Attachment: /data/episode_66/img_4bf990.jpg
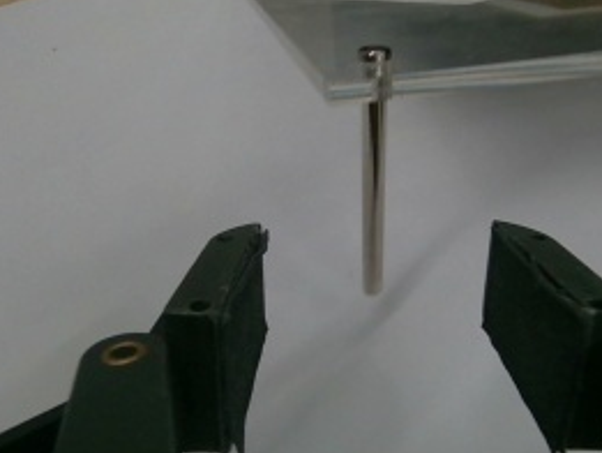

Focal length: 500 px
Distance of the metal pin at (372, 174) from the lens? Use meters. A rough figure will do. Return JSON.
{"value_m": 0.14}
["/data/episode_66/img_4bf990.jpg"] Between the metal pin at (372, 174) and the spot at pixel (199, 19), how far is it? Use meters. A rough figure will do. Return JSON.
{"value_m": 0.20}
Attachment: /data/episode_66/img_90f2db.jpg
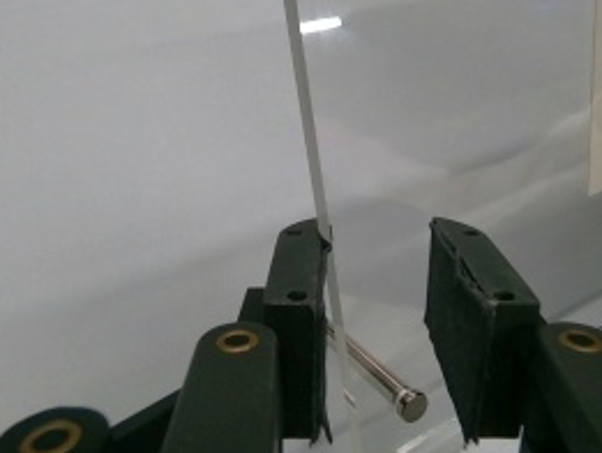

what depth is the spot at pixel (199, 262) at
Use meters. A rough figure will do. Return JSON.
{"value_m": 0.18}
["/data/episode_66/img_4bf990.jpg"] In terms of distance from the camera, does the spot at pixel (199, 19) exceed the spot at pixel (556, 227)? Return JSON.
{"value": true}
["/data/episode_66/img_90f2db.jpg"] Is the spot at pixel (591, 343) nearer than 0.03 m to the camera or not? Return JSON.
{"value": false}
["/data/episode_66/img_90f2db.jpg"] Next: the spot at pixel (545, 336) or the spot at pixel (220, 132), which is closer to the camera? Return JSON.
{"value": "spot at pixel (545, 336)"}
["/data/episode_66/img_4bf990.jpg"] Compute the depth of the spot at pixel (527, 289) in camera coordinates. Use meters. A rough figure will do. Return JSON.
{"value_m": 0.08}
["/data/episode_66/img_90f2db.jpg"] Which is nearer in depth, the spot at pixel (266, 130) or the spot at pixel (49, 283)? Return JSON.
{"value": "spot at pixel (49, 283)"}
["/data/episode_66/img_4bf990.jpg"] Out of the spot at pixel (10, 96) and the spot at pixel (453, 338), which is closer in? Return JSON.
{"value": "spot at pixel (453, 338)"}
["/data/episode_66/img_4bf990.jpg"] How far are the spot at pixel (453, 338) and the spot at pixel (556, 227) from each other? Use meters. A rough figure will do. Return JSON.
{"value_m": 0.07}
